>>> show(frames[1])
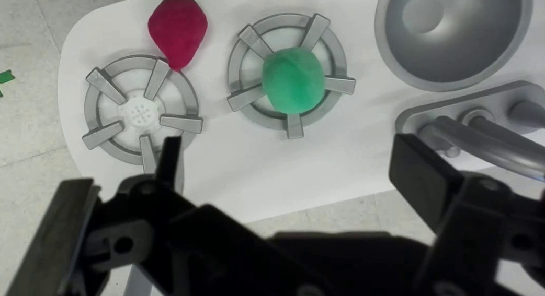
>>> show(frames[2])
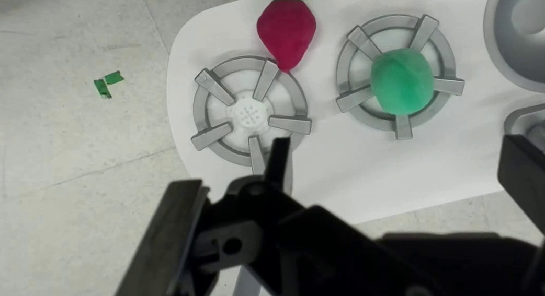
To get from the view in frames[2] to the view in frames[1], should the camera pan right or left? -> right
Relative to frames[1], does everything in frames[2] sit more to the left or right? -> right
